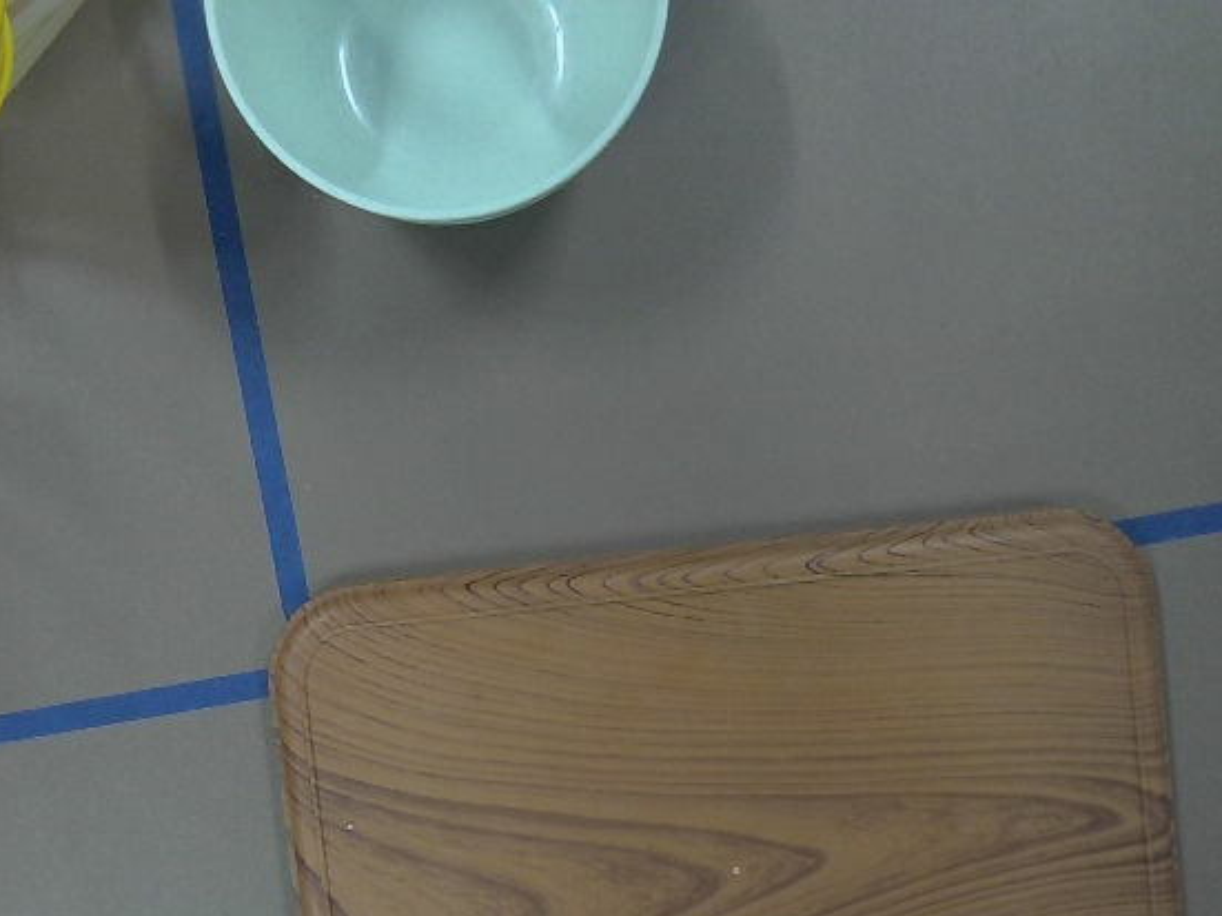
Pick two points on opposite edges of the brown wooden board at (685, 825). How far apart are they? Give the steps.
Physical span ≈ 29.8 cm
Edge pixels: (295, 861), (1170, 781)
Span in the image = √((1170 - 295)² + (861 - 781)²) = 879 px
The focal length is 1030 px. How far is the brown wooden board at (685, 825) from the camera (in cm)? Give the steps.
Depth = focal length · physical span / span in the image = 1030 · 29.8 / 879 = 34.9 cm
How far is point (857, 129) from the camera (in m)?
0.356
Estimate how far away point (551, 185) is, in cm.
29.8
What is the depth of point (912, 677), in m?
0.345
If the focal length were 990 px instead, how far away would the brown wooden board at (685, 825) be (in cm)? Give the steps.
Depth = focal length · physical span / span in the image = 990 · 29.8 / 879 = 33.6 cm
